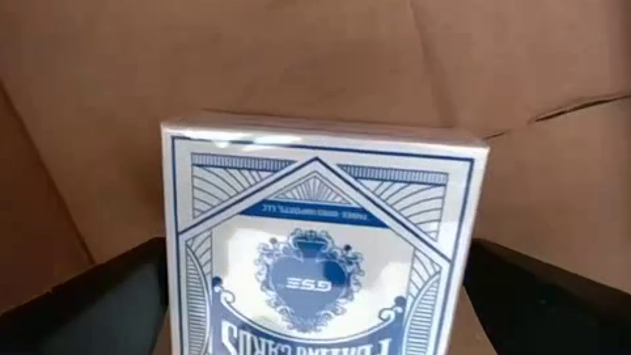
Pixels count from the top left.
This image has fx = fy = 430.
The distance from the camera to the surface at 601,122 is 104 millimetres.
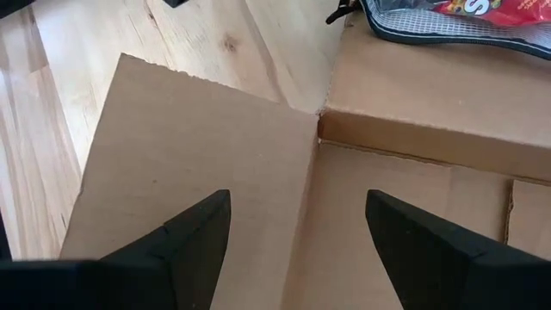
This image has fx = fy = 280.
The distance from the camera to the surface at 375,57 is 169 millimetres.
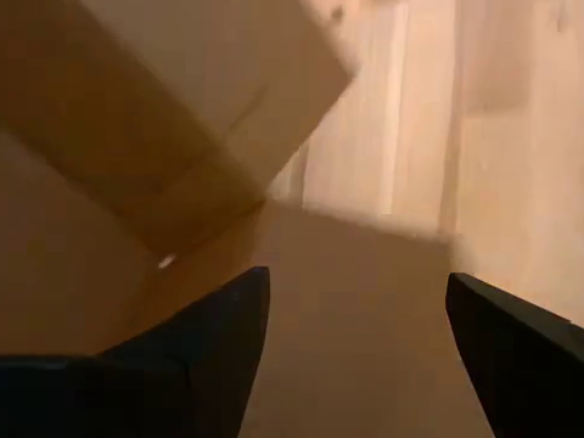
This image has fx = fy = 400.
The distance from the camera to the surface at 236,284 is 95 millimetres.
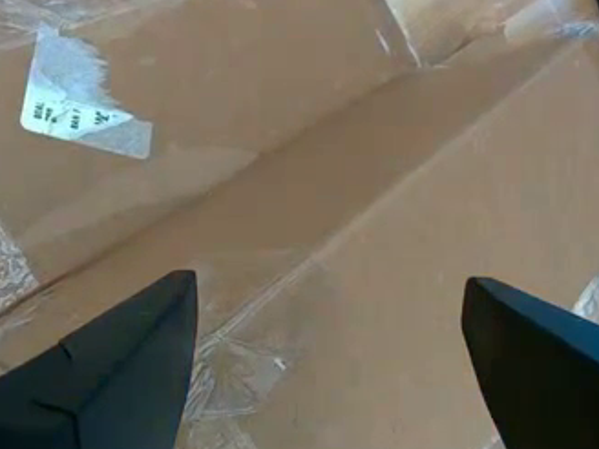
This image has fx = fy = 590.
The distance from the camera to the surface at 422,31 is 353 millimetres.
